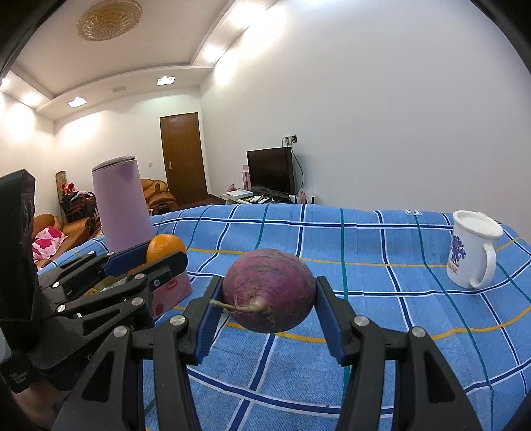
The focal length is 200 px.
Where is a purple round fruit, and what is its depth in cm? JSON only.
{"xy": [268, 286], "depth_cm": 9.1}
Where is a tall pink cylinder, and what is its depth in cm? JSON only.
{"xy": [126, 222], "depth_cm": 37.5}
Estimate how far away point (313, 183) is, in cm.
174.4
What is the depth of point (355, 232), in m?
0.34
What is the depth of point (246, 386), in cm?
13.6
